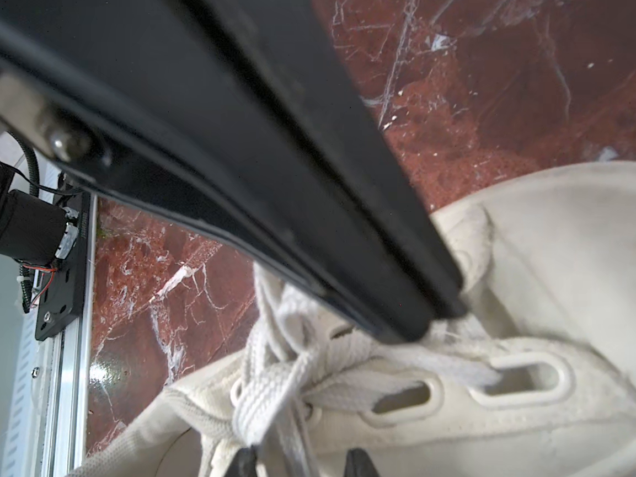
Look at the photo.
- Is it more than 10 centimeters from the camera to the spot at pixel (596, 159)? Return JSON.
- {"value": true}
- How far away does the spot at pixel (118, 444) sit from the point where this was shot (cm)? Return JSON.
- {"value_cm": 13.9}
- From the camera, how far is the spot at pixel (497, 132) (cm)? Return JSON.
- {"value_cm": 18.5}
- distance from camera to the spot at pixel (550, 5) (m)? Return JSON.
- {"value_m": 0.194}
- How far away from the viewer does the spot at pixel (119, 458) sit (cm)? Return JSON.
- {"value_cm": 13.9}
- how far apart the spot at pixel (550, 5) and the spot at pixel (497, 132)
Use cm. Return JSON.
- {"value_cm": 6.6}
